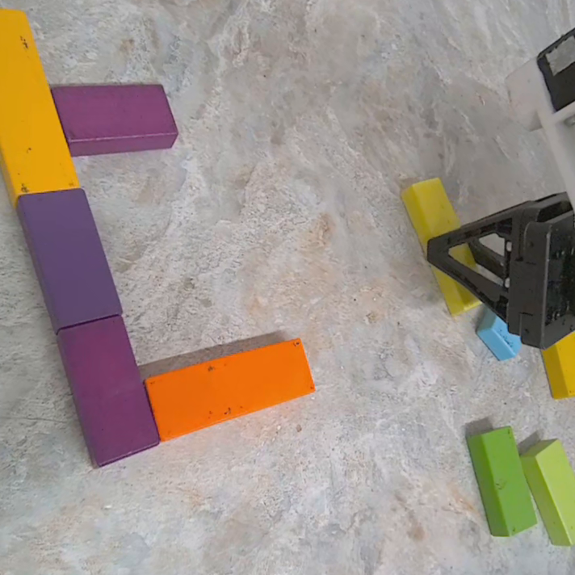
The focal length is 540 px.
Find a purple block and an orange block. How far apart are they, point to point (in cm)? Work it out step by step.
Purple block: pixel (113, 115), depth ≈ 27.2 cm
Orange block: pixel (204, 395), depth ≈ 25.7 cm
Offset across the image ≈ 13.8 cm
Depth offset = 27.2 − 25.7 = 1.5 cm
Distance = √(offset across the image² + depth offset²) = √(13.8² + 1.5²) = 13.9 cm
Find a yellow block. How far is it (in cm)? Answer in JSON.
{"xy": [0, 39], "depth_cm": 25.3}
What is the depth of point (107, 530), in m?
0.23
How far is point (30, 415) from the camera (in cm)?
23.2
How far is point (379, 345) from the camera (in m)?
0.33
